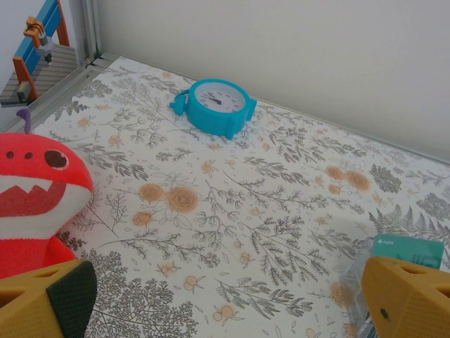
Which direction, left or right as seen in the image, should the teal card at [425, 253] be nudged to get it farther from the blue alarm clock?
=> right
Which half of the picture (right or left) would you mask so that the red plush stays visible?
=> right
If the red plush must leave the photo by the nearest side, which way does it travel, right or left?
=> left
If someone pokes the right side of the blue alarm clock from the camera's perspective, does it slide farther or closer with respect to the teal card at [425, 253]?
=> farther
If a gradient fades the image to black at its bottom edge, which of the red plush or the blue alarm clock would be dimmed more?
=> the red plush
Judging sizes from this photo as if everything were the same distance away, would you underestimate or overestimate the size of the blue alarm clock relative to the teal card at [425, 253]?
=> underestimate
